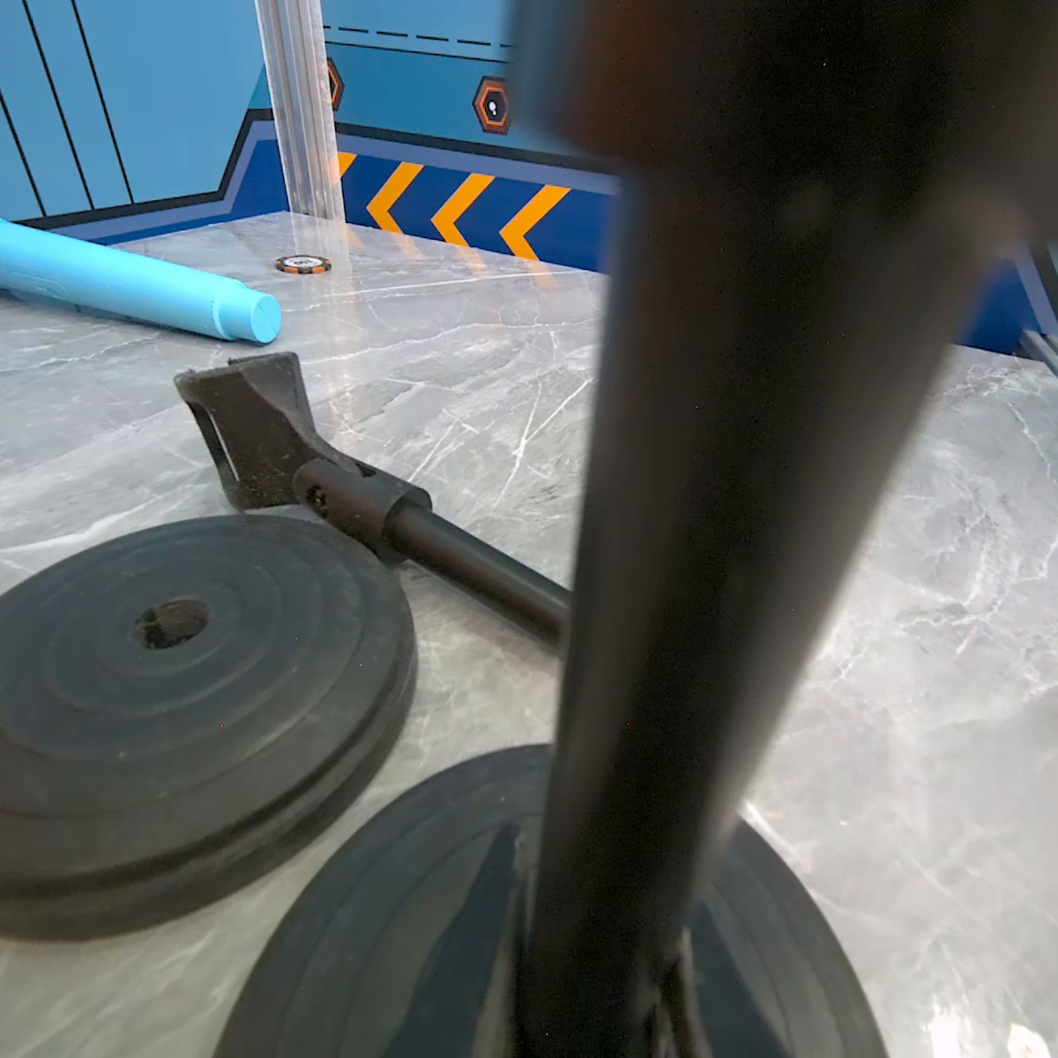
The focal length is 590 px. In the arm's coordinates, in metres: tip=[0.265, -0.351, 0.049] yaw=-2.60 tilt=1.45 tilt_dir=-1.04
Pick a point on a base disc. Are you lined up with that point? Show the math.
Base disc: at (157, 714)
Going straight down, the gripper lands at: (568, 970)
Gap right in the picture ≈ -0.093 m
Gap up in the picture ≈ 0.034 m
Picture right, in the arm's axes = (cos(yaw), sin(yaw)) = (cos(-2.60), sin(-2.60)) = (-0.857, -0.516)
Picture up, in the arm's axes = (-sin(yaw), cos(yaw)) = (0.516, -0.857)
Move = gap right * picture right + gap up * picture up = -0.093 * (-0.857, -0.516) + 0.034 * (0.516, -0.857) = (0.097, 0.019) m
New position = tip + move = (0.265, -0.351) + (0.097, 0.019) = (0.362, -0.332) m
Length of the move = sqrt(0.097^2 + 0.019^2) = 0.099 m
Lined up (within 0.02 m)? 0.099 >= 0.02, so no
